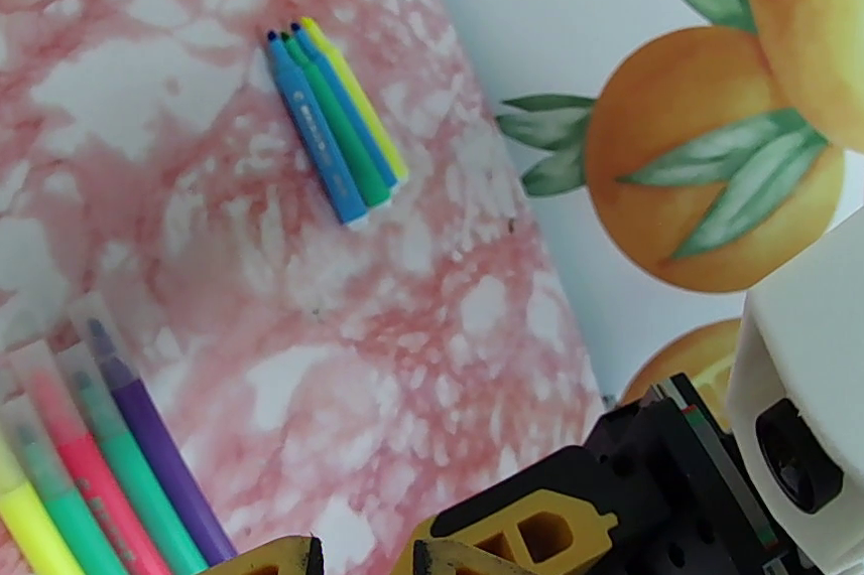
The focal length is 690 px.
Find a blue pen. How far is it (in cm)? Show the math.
Location: (290, 82)
Endpoints: (268, 33), (356, 221)
Span in the image = sqrt((356 - 268)**2 + (221 - 33)**2) = 208 px
Physical span ~ 11.8 cm
Distance from the camera = focal length * physical span / span in the image = 690 * 11.8 / 208 = 39.1 cm
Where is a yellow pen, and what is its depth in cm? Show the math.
Location: (349, 82)
Endpoints: (308, 17), (407, 178)
Span in the image = sqrt((407 - 308)**2 + (178 - 17)**2) = 189 px
Physical span ~ 11.8 cm
Distance from the camera = focal length * physical span / span in the image = 690 * 11.8 / 189 = 43.1 cm
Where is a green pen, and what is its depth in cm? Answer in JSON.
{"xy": [103, 418], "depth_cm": 21.9}
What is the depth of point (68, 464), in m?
0.203
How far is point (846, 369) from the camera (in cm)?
6.5
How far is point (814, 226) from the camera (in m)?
0.558
